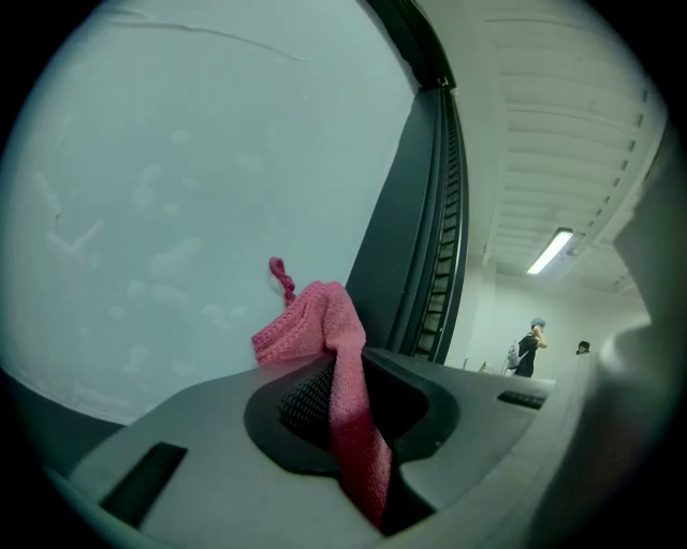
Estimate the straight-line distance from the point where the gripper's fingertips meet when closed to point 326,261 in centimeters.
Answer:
6.9

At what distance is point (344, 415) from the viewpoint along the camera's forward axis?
8.1cm

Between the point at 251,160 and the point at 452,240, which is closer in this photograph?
the point at 251,160

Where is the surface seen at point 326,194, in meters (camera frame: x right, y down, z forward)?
(-0.014, -0.061, 0.121)

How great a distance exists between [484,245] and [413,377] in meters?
3.038

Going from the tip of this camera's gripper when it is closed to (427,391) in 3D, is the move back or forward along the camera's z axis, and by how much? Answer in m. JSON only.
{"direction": "back", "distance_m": 0.061}

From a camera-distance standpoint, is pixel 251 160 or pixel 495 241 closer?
pixel 251 160

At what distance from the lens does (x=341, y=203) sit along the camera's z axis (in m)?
0.135

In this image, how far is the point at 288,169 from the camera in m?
0.093

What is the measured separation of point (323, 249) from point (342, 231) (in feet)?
0.092

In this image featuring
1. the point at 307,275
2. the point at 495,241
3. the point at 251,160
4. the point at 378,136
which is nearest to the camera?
the point at 251,160

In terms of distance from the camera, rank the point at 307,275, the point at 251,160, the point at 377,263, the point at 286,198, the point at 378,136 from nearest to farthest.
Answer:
the point at 251,160
the point at 286,198
the point at 307,275
the point at 377,263
the point at 378,136

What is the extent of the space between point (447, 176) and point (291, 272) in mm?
183

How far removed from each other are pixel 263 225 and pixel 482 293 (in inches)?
139.31

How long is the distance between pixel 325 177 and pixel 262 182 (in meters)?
0.053

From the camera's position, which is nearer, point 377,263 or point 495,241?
point 377,263

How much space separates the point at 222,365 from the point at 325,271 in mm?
97

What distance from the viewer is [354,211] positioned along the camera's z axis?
0.150 meters

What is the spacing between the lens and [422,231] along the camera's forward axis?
0.132 metres

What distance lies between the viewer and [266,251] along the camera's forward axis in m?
0.091

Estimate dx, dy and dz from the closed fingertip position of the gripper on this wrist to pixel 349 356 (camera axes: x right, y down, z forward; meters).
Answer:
(-0.005, 0.002, -0.012)

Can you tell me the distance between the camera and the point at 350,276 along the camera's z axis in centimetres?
15.4

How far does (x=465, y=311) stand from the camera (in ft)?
7.833

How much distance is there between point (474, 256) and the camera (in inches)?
99.96

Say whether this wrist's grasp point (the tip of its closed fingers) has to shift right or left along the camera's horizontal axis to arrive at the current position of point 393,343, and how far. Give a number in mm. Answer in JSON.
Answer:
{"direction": "right", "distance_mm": 27}

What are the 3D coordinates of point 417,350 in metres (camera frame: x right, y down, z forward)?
(0.051, 0.056, 0.103)

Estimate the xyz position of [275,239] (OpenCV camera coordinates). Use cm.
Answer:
(-4.3, -2.0, 9.5)
